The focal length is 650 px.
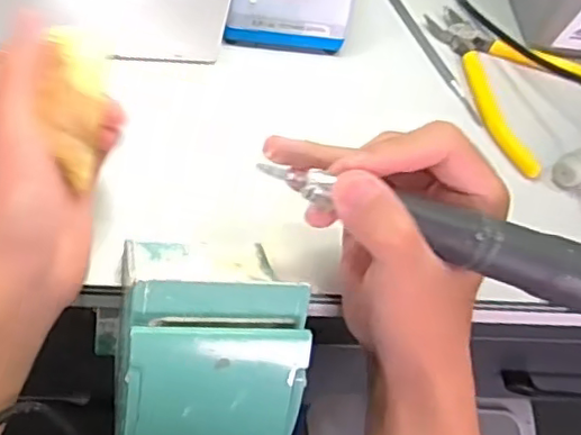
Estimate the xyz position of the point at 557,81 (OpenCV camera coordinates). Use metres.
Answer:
(0.175, -0.095, 0.511)

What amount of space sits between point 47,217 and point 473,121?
1.003ft

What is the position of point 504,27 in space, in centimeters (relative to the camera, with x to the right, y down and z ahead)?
(14.8, -14.1, 53.5)

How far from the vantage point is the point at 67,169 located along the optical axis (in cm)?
31.7

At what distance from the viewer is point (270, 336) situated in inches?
10.72

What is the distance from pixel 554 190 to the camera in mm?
459

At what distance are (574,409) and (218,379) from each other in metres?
1.101

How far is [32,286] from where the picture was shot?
10.95 inches

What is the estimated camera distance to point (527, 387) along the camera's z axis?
1.839 feet

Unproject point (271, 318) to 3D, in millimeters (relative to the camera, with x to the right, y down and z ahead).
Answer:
(-11, 43, 282)

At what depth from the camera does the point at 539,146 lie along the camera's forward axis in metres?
0.489

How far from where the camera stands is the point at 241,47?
18.17 inches

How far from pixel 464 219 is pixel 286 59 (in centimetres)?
22.2

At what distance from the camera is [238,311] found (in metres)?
0.274

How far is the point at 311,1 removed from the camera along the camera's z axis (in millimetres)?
450
